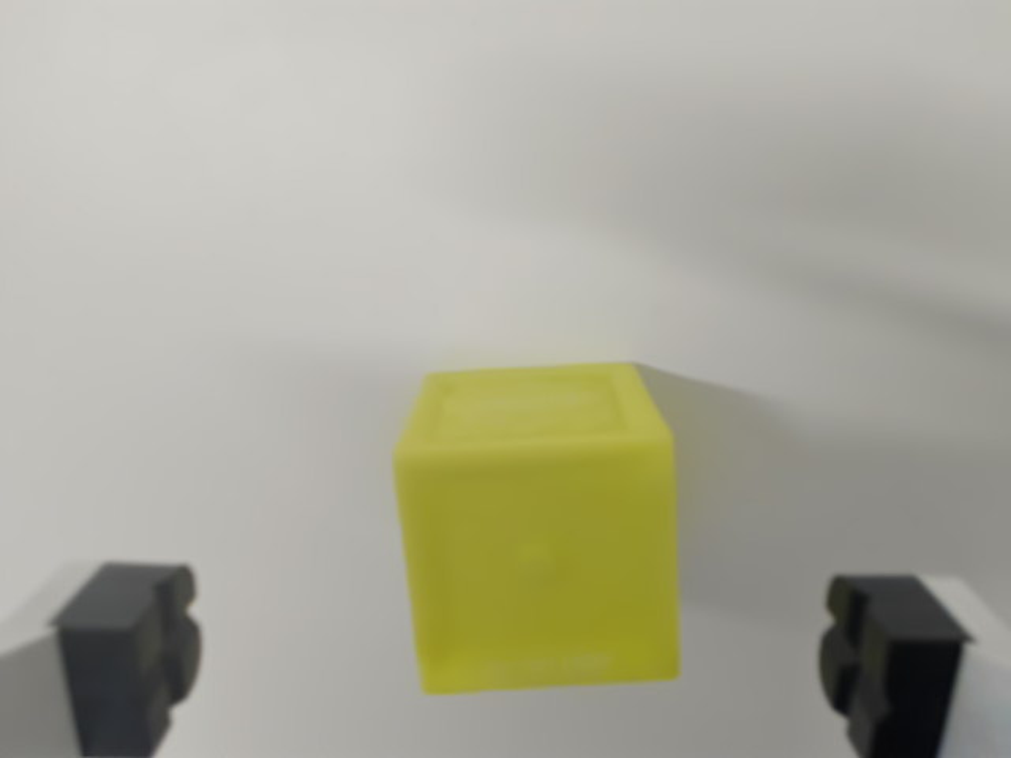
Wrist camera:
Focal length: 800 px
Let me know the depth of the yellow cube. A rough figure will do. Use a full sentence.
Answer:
From where the picture was taken, the yellow cube is about 149 millimeters away.
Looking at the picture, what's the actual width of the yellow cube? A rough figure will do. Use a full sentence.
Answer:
The yellow cube measures 51 millimeters across.
